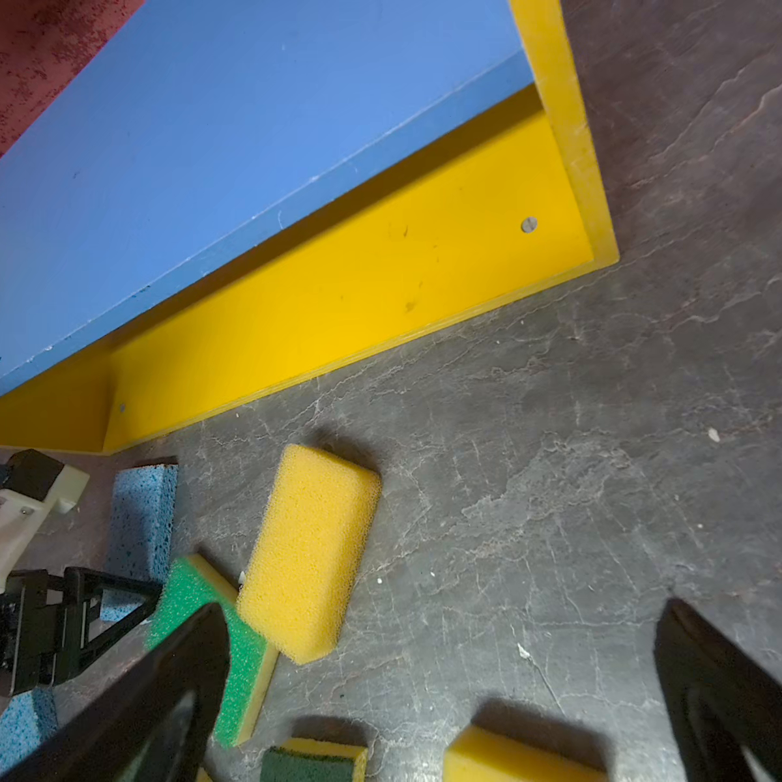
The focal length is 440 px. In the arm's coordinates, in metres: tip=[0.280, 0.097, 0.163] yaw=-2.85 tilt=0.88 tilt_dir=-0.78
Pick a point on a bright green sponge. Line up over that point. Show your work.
Bright green sponge: pixel (197, 588)
Spot straight below the gripper: (587, 569)
Error right in the picture ≈ -0.276 m
Error up in the picture ≈ -0.027 m
Picture right, in the arm's axes = (cos(yaw), sin(yaw)) = (cos(-2.85), sin(-2.85)) = (-0.958, -0.287)
Picture up, in the arm's axes = (-sin(yaw), cos(yaw)) = (0.287, -0.958)
Move = error right × picture right + error up × picture up = -0.276 × (-0.958, -0.287) + (-0.027) × (0.287, -0.958) = (0.257, 0.105) m
New position = tip + move = (0.280, 0.097) + (0.257, 0.105) = (0.537, 0.202) m
Distance to move = √(0.257² + 0.105²) = 0.278 m
Lined up already (within 0.02 m)? 0.278 ≥ 0.02, so no
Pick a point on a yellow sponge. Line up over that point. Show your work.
Yellow sponge: pixel (323, 500)
Spot straight below the gripper: (587, 569)
Error right in the picture ≈ -0.153 m
Error up in the picture ≈ 0.031 m
Picture right, in the arm's axes = (cos(yaw), sin(yaw)) = (cos(-2.85), sin(-2.85)) = (-0.958, -0.287)
Picture up, in the arm's axes = (-sin(yaw), cos(yaw)) = (0.287, -0.958)
Move = error right × picture right + error up × picture up = -0.153 × (-0.958, -0.287) + 0.031 × (0.287, -0.958) = (0.155, 0.014) m
New position = tip + move = (0.280, 0.097) + (0.155, 0.014) = (0.435, 0.111) m
Distance to move = √(0.155² + 0.014²) = 0.156 m
Lined up already (within 0.02 m)? 0.156 ≥ 0.02, so no
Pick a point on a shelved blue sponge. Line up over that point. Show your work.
Shelved blue sponge: pixel (141, 514)
Spot straight below the gripper: (587, 569)
Error right in the picture ≈ -0.379 m
Error up in the picture ≈ 0.021 m
Picture right, in the arm's axes = (cos(yaw), sin(yaw)) = (cos(-2.85), sin(-2.85)) = (-0.958, -0.287)
Picture up, in the arm's axes = (-sin(yaw), cos(yaw)) = (0.287, -0.958)
Move = error right × picture right + error up × picture up = -0.379 × (-0.958, -0.287) + 0.021 × (0.287, -0.958) = (0.369, 0.089) m
New position = tip + move = (0.280, 0.097) + (0.369, 0.089) = (0.649, 0.186) m
Distance to move = √(0.369² + 0.089²) = 0.380 m
Lined up already (within 0.02 m)? 0.380 ≥ 0.02, so no
